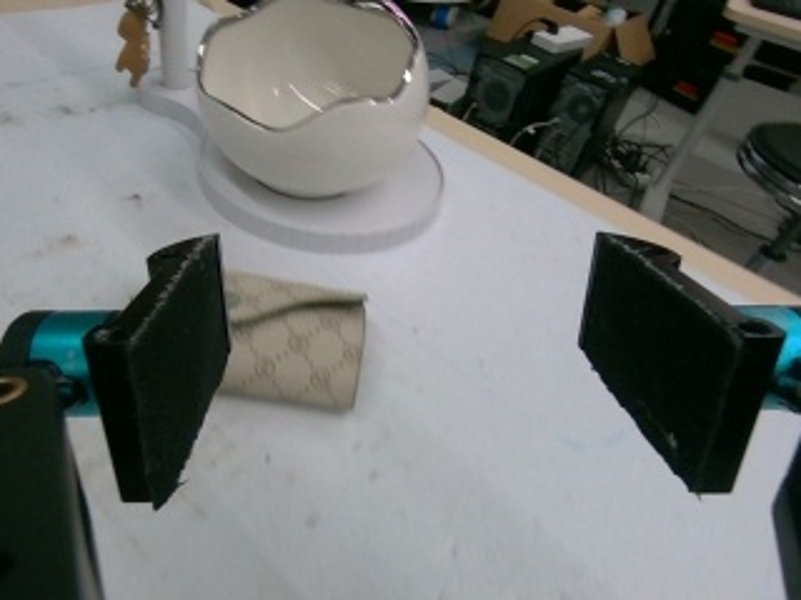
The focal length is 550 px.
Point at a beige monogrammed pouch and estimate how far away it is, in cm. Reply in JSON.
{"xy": [299, 321], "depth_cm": 24.1}
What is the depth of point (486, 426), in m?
0.253
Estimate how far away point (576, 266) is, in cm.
35.5
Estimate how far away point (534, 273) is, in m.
0.341
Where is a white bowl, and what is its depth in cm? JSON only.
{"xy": [314, 68], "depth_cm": 36.2}
